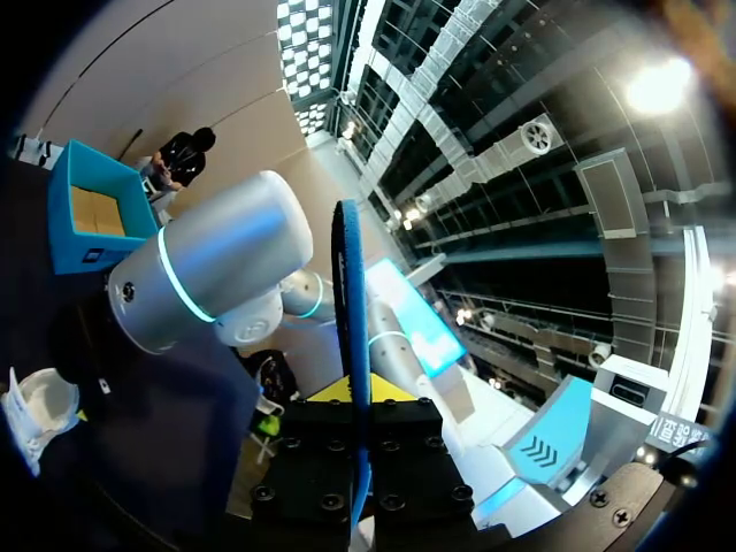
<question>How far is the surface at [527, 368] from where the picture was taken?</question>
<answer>Around 6435 mm.</answer>
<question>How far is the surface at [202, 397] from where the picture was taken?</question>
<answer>Around 543 mm.</answer>
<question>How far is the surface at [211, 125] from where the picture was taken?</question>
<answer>Around 1576 mm.</answer>
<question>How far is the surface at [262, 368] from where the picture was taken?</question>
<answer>Around 1450 mm.</answer>
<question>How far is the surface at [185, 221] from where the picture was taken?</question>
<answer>Around 145 mm.</answer>
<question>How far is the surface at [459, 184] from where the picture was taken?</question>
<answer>Around 5054 mm.</answer>
